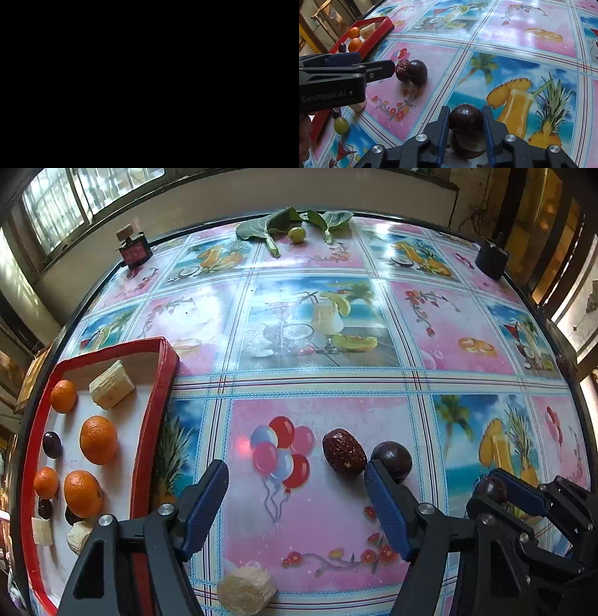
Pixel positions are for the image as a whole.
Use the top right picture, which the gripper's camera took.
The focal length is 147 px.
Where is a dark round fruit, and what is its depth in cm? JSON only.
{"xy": [465, 119], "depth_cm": 10.4}
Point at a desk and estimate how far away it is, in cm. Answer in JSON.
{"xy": [526, 31], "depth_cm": 17.7}
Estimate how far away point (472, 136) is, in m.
0.117
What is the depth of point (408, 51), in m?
0.208
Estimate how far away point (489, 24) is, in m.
0.202
